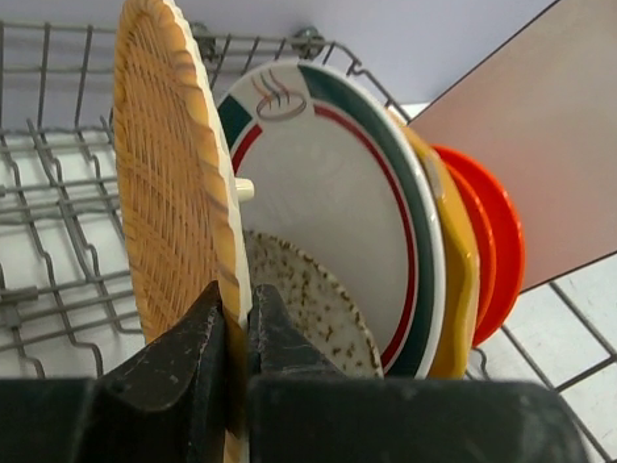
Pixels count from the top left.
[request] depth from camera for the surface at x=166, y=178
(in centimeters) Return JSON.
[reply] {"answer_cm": 20.2}
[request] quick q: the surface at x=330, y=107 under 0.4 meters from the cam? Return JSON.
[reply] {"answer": true}
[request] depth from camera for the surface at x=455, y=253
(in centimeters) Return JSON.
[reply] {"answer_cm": 21.7}
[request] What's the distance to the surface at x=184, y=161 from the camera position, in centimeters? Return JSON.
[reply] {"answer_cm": 17.9}
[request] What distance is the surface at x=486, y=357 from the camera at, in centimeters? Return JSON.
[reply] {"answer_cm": 43.6}
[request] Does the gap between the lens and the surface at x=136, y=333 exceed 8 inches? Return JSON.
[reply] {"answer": true}
